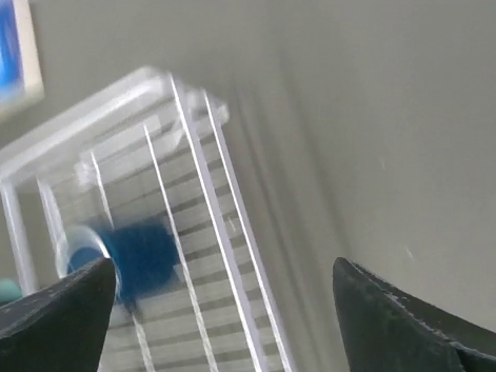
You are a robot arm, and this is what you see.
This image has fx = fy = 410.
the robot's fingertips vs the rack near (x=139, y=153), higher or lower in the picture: lower
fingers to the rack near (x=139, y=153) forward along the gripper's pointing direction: 12.0in
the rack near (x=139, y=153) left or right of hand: left
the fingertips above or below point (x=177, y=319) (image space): above
